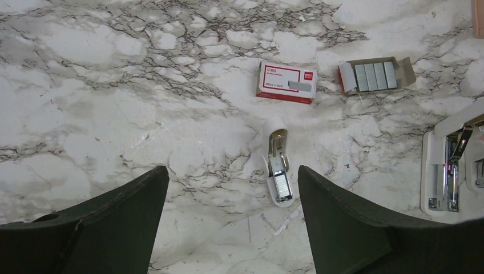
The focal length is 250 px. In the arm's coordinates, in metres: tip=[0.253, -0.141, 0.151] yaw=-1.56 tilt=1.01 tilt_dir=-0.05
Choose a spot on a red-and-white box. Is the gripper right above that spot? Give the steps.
Red-and-white box: pixel (286, 82)
Where the gripper would land: (224, 172)
Offset right in the image ≈ 0.070 m
Offset up in the image ≈ 0.102 m
Image right, in the arm's axes = (cos(yaw), sin(yaw)) = (cos(-1.56), sin(-1.56)) = (0.011, -1.000)
Image up, in the arm's axes = (-sin(yaw), cos(yaw)) = (1.000, 0.011)
Move = offset right · image right + offset up · image up = 0.070 · (0.011, -1.000) + 0.102 · (1.000, 0.011) = (0.103, -0.069) m
New position = tip + move = (0.253, -0.141) + (0.103, -0.069) = (0.356, -0.210) m
Length of the move = √(0.103² + (-0.069)²) = 0.124 m
Lined up (within 0.02 m)? 0.124 ≥ 0.02, so no
